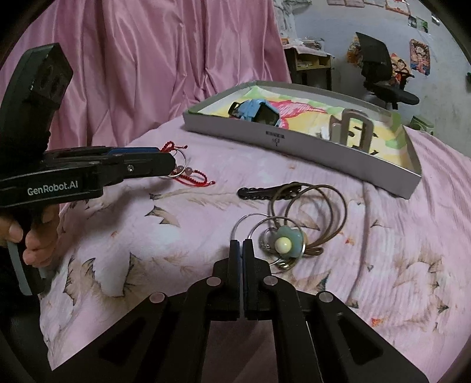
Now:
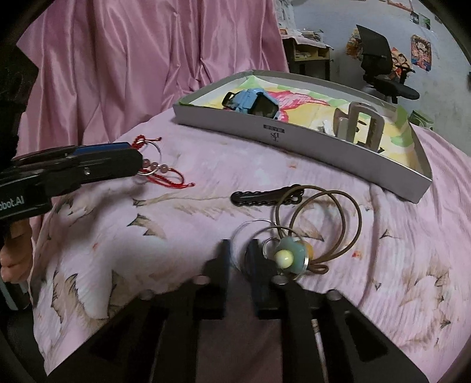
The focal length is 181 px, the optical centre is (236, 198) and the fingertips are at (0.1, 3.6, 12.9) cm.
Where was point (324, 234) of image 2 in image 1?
[319, 224]
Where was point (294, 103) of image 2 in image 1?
[295, 112]
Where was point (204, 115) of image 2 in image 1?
[212, 123]
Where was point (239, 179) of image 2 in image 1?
[244, 178]
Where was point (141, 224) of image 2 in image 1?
[157, 215]
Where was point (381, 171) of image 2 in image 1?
[372, 169]
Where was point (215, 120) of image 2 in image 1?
[222, 128]
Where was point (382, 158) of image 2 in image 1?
[374, 158]
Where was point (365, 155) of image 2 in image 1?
[358, 156]
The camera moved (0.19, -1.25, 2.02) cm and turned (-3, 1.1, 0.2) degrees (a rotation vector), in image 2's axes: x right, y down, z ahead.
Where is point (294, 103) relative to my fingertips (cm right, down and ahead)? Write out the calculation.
Same point in image 1: (295, 112)
Lens distortion: too large to triangulate
Depth ≈ 26.5 cm
Right of the camera ≈ 9.9 cm
Down from the camera ≈ -16.1 cm
From the fingertips = (right, down, depth) − fingertips = (9.9, -16.1, 26.5) − (0.1, 3.6, 12.9) = (9.8, -19.7, 13.6) cm
Would the fingertips close on that exact spot? no
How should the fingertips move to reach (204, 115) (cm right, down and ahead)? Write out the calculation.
Same point in image 1: (212, 123)
Lens distortion: small
Without the rotation = (212, 123) rotated by (3, -1.1, -0.2) degrees = (208, 112)
Disparity in x = 208 − 204 = 4 px, too small to triangulate
Depth ≈ 21.3 cm
Right of the camera ≈ -4.2 cm
Down from the camera ≈ -10.6 cm
From the fingertips = (right, down, depth) − fingertips = (-4.2, -10.6, 21.3) − (0.1, 3.6, 12.9) = (-4.3, -14.2, 8.4) cm
Would the fingertips close on that exact spot? no
